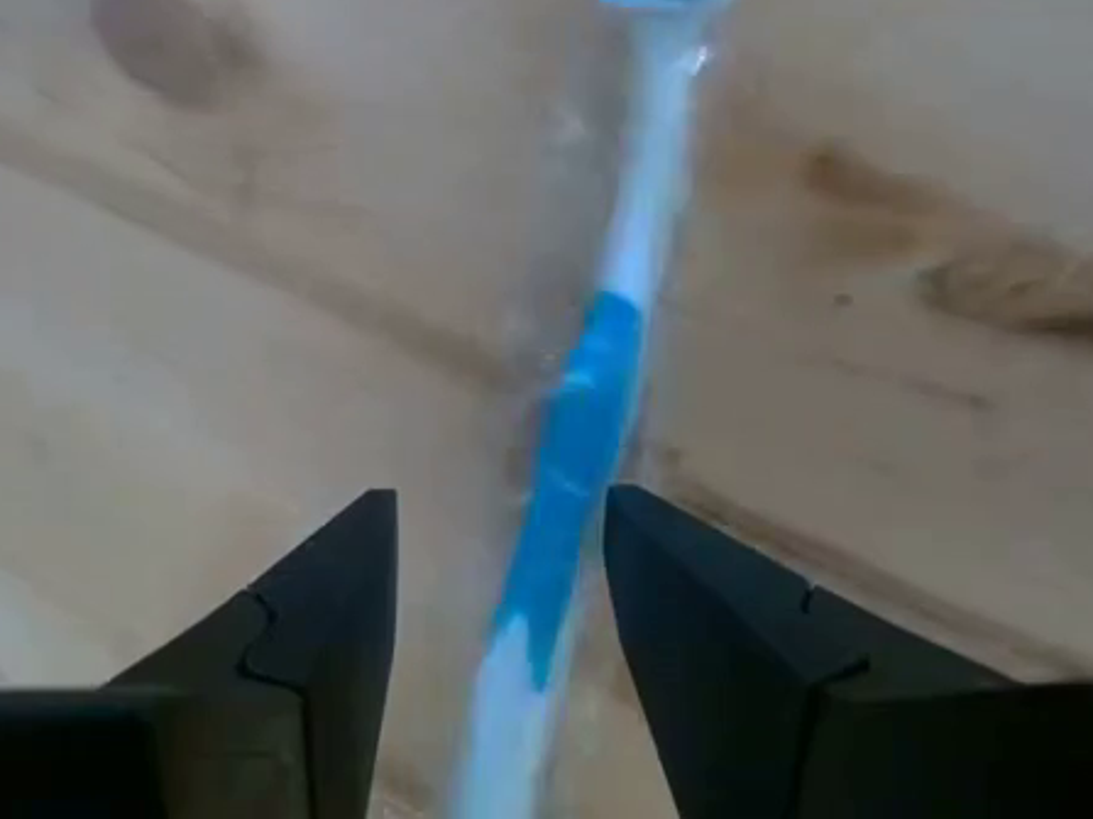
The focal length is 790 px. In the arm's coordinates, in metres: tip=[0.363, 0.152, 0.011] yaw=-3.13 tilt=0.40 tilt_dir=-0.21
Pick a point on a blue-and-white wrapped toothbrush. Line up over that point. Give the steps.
Blue-and-white wrapped toothbrush: at (583, 431)
Going straight down, the gripper lands at: (547, 470)
Offset right in the picture ~ 0.005 m
Offset up in the picture ~ 0.007 m
Picture right, in the arm's axes = (cos(yaw), sin(yaw)) = (cos(-3.13), sin(-3.13)) = (-1.000, -0.012)
Picture up, in the arm's axes = (-sin(yaw), cos(yaw)) = (0.012, -1.000)
Move = offset right * picture right + offset up * picture up = 0.005 * (-1.000, -0.012) + 0.007 * (0.012, -1.000) = (-0.005, -0.007) m
Goal = tip + move = (0.363, 0.152) + (-0.005, -0.007) = (0.358, 0.145) m
Length of the move = sqrt((-0.005)**2 + (-0.007)**2) = 0.009 m
Lined up already (within 0.02 m)? 0.009 < 0.02, so yes
